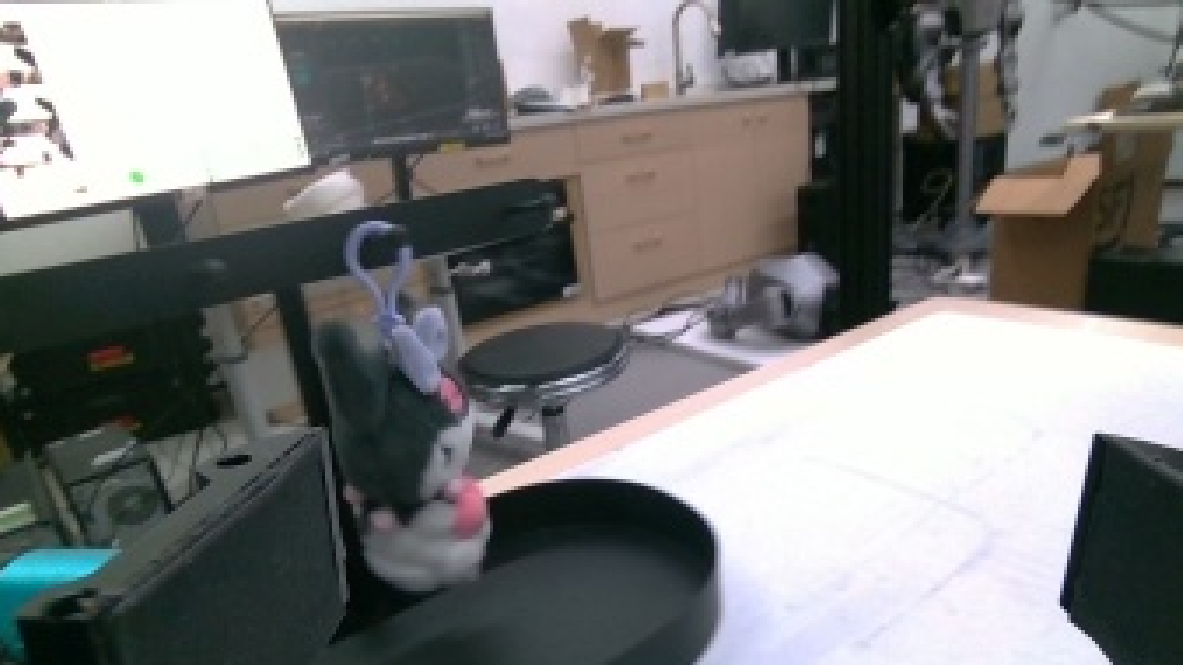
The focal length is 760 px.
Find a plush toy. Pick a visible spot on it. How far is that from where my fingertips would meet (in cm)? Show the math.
Where the fingertips would meet: at (691, 470), depth ≈ 11.4 cm
Plush toy: at (400, 407), depth ≈ 32.1 cm
Forward = object depth - fingertip depth = 32.1 - 11.4 = 20.7 cm
Right of the fingertips ≈ -10.5 cm
Down from the fingertips ≈ -1.3 cm
Straight-line distance = sqrt(forward^2 + right^2 + down^2) = sqrt(20.7^2 + (-10.5)^2 + (-1.3)^2) = 23.2 cm
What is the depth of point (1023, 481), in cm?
43.2
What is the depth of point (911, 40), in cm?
340.0
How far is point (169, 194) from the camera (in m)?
1.498
